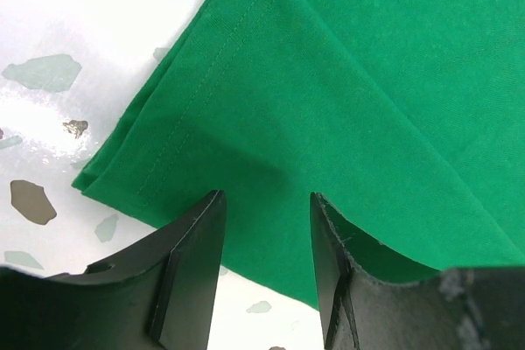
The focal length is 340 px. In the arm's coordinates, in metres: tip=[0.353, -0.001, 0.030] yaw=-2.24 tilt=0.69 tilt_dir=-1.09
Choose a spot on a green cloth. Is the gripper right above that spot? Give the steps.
Green cloth: pixel (374, 69)
Going straight down, the gripper lands at: (255, 185)
Gap right in the picture ≈ 0.063 m
Gap up in the picture ≈ 0.055 m
Picture right, in the arm's axes = (cos(yaw), sin(yaw)) = (cos(-2.24), sin(-2.24)) = (-0.620, -0.784)
Picture up, in the arm's axes = (-sin(yaw), cos(yaw)) = (0.784, -0.620)
Move = gap right * picture right + gap up * picture up = 0.063 * (-0.620, -0.784) + 0.055 * (0.784, -0.620) = (0.004, -0.083) m
Target = tip + move = (0.353, -0.001) + (0.004, -0.083) = (0.357, -0.084) m
Length of the move = sqrt(0.004^2 + (-0.083)^2) = 0.083 m
Lined up (within 0.02 m)? 0.083 >= 0.02, so no
